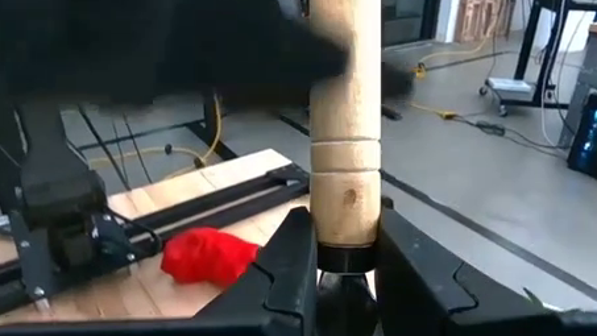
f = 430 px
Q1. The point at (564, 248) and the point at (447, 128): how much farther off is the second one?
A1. around 122.5 cm

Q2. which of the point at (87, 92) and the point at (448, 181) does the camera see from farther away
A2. the point at (448, 181)

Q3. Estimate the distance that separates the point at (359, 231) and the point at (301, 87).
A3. around 3.2 cm

